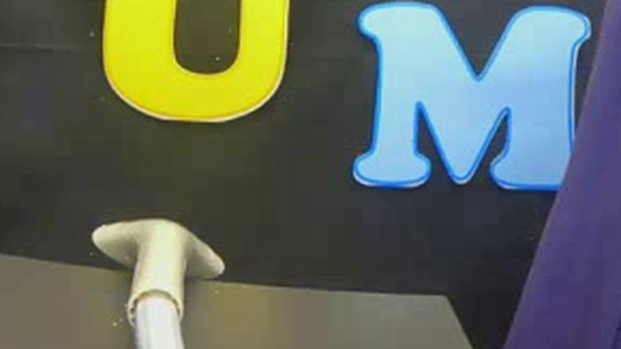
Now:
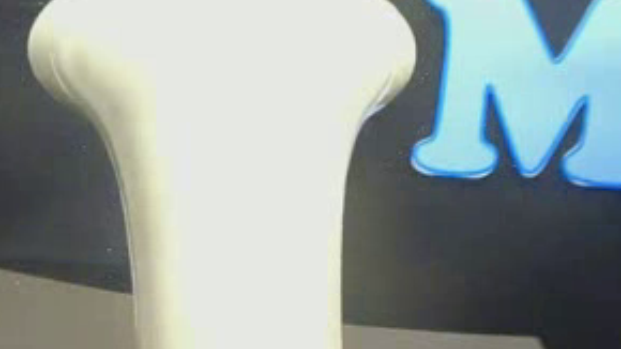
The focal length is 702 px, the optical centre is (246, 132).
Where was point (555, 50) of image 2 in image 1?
[477, 68]
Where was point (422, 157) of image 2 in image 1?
[363, 170]
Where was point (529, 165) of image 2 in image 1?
[460, 173]
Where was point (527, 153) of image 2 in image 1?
[457, 161]
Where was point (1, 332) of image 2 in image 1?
out of view
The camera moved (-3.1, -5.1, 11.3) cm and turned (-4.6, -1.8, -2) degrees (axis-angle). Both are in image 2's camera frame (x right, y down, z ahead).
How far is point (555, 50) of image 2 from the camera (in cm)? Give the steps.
Same point in image 1: (477, 68)
Lens distortion: too large to triangulate
Depth: about 88.8 cm
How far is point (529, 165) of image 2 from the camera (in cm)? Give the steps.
Same point in image 1: (460, 173)
Lens distortion: too large to triangulate
Depth: about 91.1 cm
